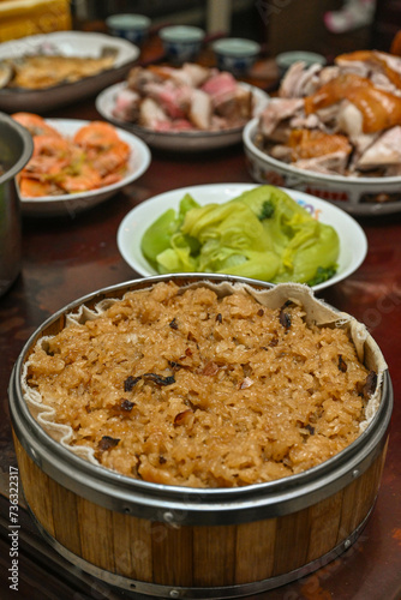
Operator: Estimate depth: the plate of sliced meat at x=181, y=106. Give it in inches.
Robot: I'd say 47.2 in.
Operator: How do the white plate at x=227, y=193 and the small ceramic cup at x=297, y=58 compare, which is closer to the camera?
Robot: The white plate.
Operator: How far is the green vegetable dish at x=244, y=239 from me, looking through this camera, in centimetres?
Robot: About 90.6 cm from the camera.
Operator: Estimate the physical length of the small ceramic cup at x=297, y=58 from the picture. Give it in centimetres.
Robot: Around 6.9 cm, longest side.
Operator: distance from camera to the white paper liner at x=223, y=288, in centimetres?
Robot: Roughly 80.9 cm from the viewpoint.
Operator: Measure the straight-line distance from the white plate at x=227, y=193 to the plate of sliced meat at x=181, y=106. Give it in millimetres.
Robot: About 225 mm, straight-line.
